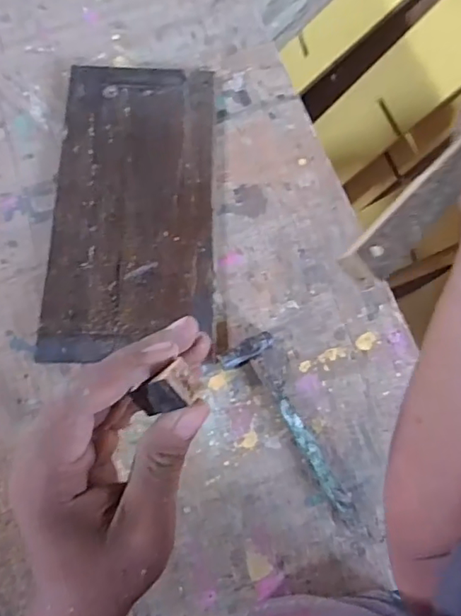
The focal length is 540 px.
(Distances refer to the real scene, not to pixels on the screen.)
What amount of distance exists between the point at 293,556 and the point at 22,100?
0.764m

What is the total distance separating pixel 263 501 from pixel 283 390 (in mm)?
138

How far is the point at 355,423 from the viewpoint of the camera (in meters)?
0.690

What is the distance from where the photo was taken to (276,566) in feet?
2.080

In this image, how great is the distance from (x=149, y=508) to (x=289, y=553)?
1.494 ft

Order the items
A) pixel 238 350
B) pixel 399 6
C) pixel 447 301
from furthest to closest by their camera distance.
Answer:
pixel 399 6, pixel 238 350, pixel 447 301

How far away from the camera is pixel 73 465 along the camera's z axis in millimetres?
235

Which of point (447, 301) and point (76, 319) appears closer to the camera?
point (447, 301)

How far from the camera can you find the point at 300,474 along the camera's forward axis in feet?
2.196

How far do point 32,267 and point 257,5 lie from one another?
1.505 meters

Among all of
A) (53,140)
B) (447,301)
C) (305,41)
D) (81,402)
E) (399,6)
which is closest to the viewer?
(81,402)

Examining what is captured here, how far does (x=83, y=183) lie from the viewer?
780 millimetres

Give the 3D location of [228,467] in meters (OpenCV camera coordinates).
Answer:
(-0.002, 0.198, 0.666)

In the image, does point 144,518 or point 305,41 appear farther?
point 305,41

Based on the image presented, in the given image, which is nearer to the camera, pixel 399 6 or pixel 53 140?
pixel 53 140

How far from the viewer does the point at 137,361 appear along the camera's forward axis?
23.6 cm

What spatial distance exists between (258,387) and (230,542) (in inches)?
7.48

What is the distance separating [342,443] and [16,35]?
0.831 metres

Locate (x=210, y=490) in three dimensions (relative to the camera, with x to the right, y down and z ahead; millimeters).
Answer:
(-24, 222, 654)

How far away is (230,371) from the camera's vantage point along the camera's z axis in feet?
2.322

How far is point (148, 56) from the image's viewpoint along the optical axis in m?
0.883

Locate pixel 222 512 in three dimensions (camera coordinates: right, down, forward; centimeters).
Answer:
(-1.0, 24.7, 64.8)

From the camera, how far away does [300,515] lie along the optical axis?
2.152ft
